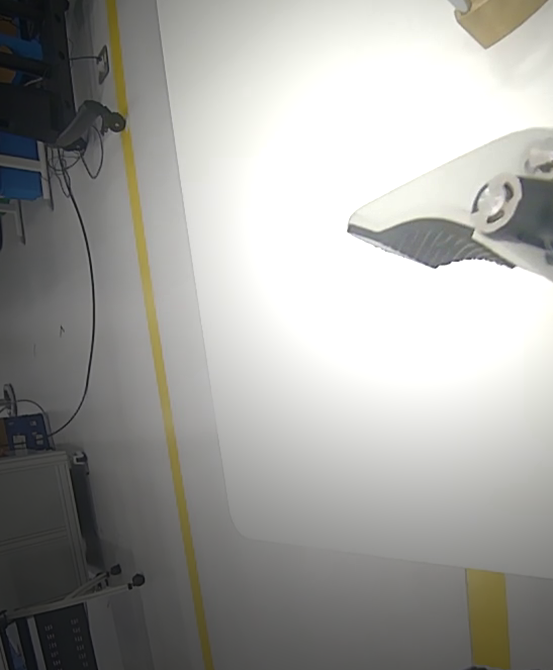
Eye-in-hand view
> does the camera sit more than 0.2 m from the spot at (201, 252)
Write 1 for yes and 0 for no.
1
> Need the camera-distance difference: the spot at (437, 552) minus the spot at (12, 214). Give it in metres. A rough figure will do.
Approximately -3.5 m
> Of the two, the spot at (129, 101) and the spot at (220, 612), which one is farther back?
The spot at (129, 101)
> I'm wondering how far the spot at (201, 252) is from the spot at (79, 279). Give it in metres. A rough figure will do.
Approximately 2.5 m
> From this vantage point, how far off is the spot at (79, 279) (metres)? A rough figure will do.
Approximately 2.8 m
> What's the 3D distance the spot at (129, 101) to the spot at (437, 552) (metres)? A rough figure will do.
Approximately 2.3 m
